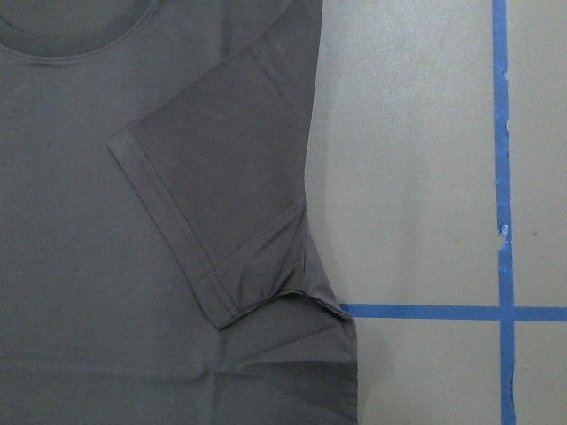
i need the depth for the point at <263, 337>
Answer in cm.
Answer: Estimated at 30.8 cm.
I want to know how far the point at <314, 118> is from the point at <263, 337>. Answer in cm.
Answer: Roughly 17.2 cm in a straight line.
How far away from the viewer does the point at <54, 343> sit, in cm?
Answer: I'd say 32.6 cm.
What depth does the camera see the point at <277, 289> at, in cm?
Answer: I'd estimate 30.6 cm.
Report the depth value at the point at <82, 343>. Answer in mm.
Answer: 323 mm or so.
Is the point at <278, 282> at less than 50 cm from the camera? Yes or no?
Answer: yes
